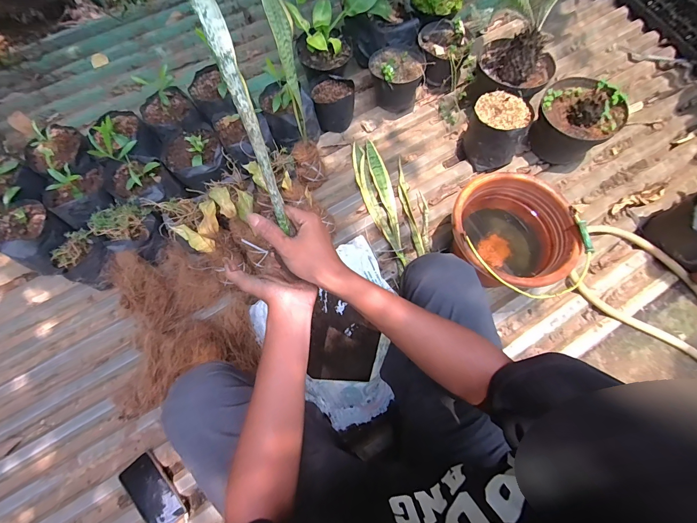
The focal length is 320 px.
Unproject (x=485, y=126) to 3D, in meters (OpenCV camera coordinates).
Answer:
(0.376, -0.369, 0.879)

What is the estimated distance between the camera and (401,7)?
103.6cm

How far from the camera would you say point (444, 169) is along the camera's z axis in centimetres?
101.1

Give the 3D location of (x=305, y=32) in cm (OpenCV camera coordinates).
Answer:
(-12.5, -66.5, 93.3)

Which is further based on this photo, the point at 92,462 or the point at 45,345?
the point at 45,345

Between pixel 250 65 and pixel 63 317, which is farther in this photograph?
pixel 250 65

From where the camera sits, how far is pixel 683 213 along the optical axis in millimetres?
785

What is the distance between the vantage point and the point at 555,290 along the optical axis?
2.815 ft

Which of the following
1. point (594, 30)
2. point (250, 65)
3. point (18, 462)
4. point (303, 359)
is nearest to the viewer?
point (303, 359)

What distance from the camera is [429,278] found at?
1.505 feet

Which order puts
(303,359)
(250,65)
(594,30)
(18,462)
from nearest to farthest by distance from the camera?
1. (303,359)
2. (18,462)
3. (250,65)
4. (594,30)

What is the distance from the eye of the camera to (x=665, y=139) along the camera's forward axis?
104.8 centimetres

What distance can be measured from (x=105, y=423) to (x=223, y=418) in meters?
0.579

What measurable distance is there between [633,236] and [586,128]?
319mm

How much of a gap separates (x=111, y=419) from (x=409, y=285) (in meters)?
0.780

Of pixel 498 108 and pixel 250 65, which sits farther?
pixel 250 65

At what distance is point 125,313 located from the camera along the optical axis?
0.857 meters

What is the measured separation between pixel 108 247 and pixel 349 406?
2.309ft

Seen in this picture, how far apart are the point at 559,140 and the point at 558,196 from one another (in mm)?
296

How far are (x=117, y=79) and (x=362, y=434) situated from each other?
4.517ft

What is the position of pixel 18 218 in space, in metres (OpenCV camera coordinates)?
(-0.811, -0.106, 0.791)

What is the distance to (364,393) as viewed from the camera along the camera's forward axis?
2.242ft

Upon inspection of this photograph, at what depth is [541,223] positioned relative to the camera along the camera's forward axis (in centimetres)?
78.4
